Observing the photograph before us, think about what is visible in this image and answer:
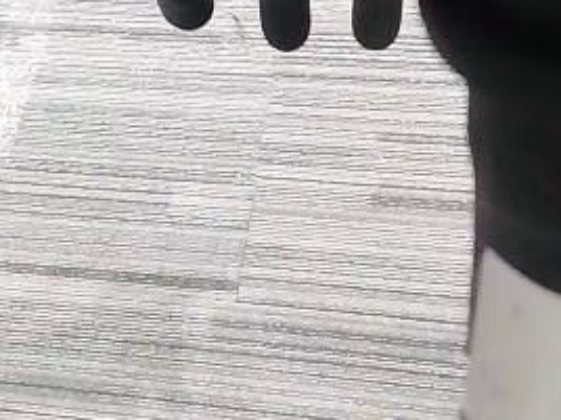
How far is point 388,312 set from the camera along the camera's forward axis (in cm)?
59.0

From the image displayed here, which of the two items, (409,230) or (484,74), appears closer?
(484,74)

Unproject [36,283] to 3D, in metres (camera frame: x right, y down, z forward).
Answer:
(-0.242, 0.073, 0.673)

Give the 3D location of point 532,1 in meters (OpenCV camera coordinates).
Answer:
(0.025, -0.020, 0.059)

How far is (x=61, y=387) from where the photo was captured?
2.075ft

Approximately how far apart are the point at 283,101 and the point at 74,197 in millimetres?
243

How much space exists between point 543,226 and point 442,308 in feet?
1.746

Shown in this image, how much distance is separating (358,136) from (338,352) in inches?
8.71

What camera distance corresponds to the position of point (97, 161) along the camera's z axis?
706 mm

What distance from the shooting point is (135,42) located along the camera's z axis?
753mm

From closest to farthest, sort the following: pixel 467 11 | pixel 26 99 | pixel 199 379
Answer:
1. pixel 467 11
2. pixel 199 379
3. pixel 26 99

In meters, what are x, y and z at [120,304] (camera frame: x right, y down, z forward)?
(-0.155, 0.092, 0.648)

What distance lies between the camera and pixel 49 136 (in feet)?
2.392

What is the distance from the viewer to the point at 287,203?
645 millimetres

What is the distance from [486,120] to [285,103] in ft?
2.059

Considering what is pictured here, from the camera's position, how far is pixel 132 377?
2.037ft

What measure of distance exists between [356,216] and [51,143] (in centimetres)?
35.0

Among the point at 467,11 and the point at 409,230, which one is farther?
the point at 409,230

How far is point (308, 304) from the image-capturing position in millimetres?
608

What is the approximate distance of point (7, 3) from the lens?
80.8cm

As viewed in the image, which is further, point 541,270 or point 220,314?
point 220,314

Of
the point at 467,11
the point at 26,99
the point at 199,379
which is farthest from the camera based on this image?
the point at 26,99

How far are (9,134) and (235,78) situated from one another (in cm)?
25.9
